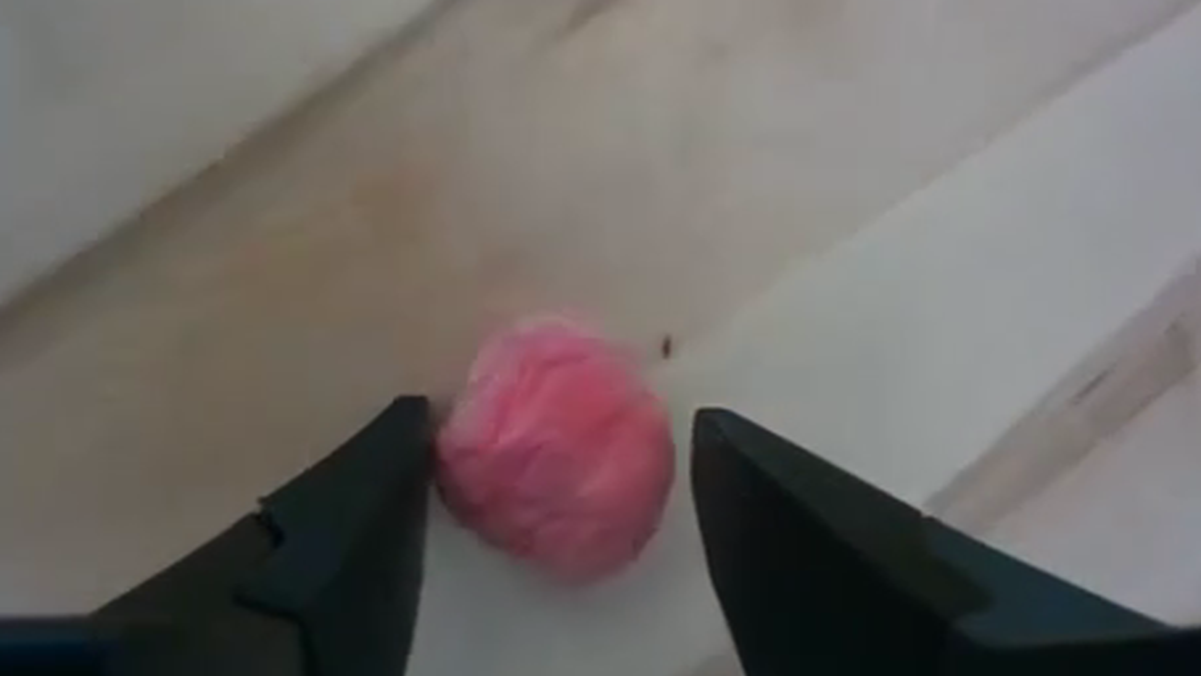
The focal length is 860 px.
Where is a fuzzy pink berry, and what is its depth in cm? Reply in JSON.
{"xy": [555, 447], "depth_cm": 8.9}
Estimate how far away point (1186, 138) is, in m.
0.12
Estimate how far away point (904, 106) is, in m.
0.11
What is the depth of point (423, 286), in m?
0.10
